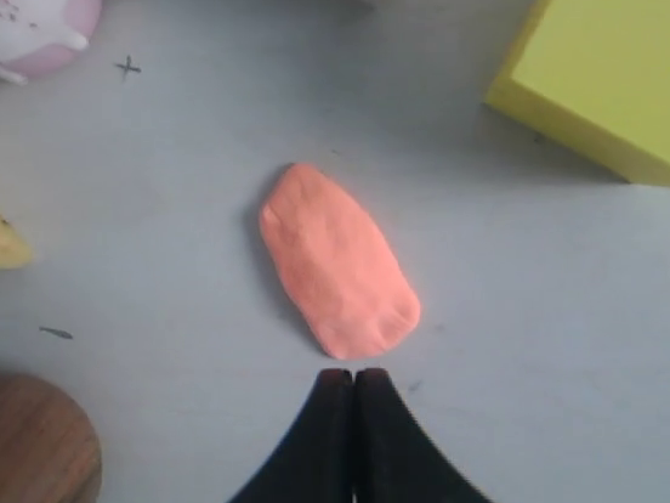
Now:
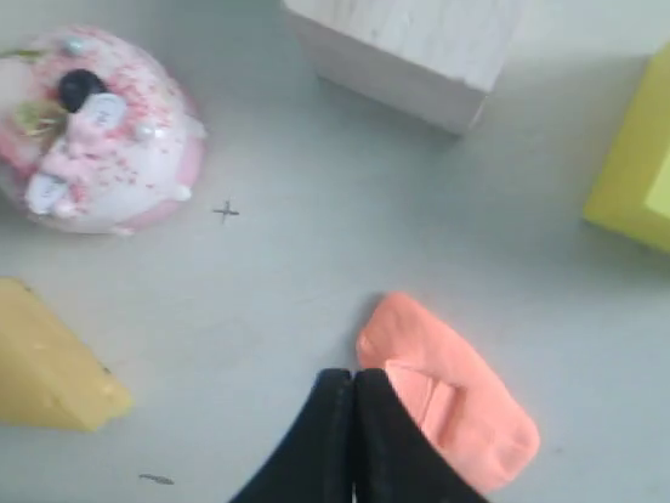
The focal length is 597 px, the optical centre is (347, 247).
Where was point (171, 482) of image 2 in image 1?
[70, 337]
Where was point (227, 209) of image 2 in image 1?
[128, 65]
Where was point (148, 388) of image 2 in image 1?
[47, 243]
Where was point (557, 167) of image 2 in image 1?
[467, 46]
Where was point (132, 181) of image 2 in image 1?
[14, 17]
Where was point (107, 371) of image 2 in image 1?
[5, 223]
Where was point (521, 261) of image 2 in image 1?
[422, 142]
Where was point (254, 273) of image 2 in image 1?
[155, 135]
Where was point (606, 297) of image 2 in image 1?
[500, 183]
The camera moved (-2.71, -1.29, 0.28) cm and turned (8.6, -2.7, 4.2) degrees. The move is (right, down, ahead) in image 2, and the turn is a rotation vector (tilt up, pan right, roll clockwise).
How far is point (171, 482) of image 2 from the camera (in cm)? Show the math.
Same point in image 1: (70, 337)
Lens distortion: small
Corrected for the turn = (70, 337) rotated by (-8.6, 2.7, -4.2) degrees = (105, 448)
Parallax in x = 105 - 171 = -66 px
Pixels from centre = 105 - 347 = -242 px
Depth = (focal length · move right - pixels from centre · move ahead) / parallax = (597 · (-2.71) - (-242) · 0.28) / (-66) = (-1617.87 - (-67.76)) / (-66) = -1550.11 / (-66) = 23.5 cm
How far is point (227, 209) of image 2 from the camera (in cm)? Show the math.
Same point in image 1: (128, 65)
Lens distortion: small
Corrected for the turn = (128, 65) rotated by (-8.6, 2.7, -4.2) degrees = (157, 176)
Parallax in x = 157 - 227 = -70 px
Pixels from centre = 157 - 347 = -190 px
Depth = (focal length · move right - pixels from centre · move ahead) / parallax = (597 · (-2.71) - (-190) · 0.28) / (-70) = (-1617.87 - (-53.2)) / (-70) = -1564.67 / (-70) = 22.4 cm
